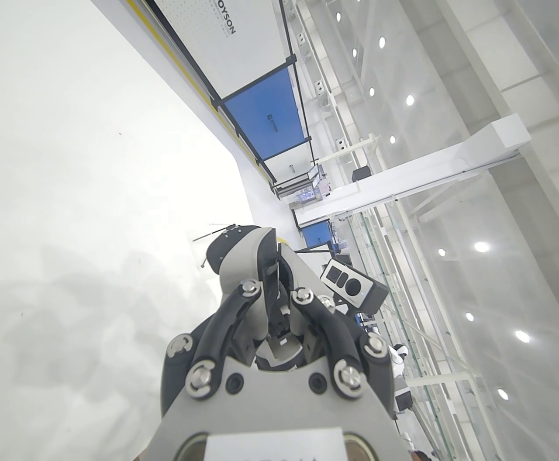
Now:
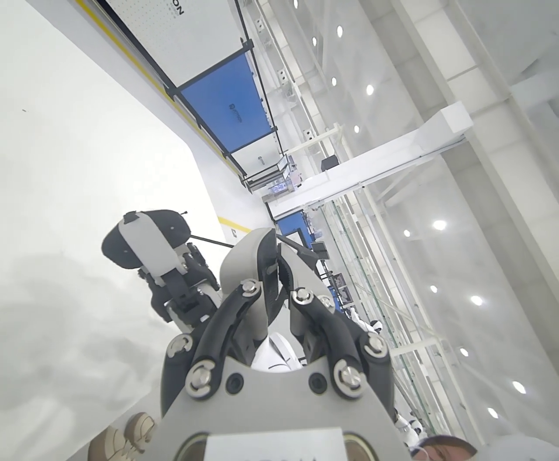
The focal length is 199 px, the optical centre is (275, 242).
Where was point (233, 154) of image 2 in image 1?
[266, 162]
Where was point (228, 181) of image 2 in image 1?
[259, 188]
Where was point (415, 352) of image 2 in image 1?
[442, 385]
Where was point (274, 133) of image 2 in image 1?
[307, 143]
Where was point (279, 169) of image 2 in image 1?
[309, 178]
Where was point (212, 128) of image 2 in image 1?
[249, 136]
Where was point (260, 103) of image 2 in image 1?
[297, 114]
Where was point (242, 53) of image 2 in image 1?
[285, 67]
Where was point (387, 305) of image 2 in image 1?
[413, 328]
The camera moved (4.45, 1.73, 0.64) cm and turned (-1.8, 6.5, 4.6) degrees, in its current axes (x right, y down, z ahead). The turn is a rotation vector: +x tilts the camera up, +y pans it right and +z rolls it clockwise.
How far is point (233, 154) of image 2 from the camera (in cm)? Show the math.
In image 1: (266, 162)
Lens distortion: small
Corrected for the turn = (266, 162) rotated by (1.8, -6.5, -4.6) degrees = (236, 155)
Shift in x = 236 - 233 = 3 px, too small to triangulate
Estimated depth ≈ 337.5 cm
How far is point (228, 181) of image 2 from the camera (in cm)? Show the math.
In image 1: (259, 188)
Lens distortion: small
Corrected for the turn = (259, 188) rotated by (1.8, -6.5, -4.6) degrees = (231, 183)
Shift in x = 231 - 228 = 3 px, too small to triangulate
Estimated depth ≈ 301.5 cm
